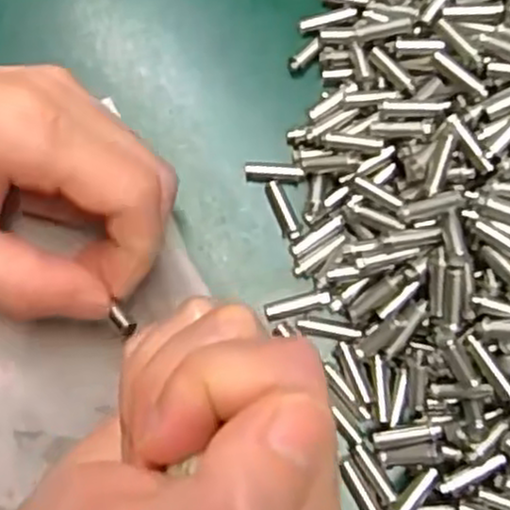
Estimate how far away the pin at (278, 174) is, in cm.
25.4
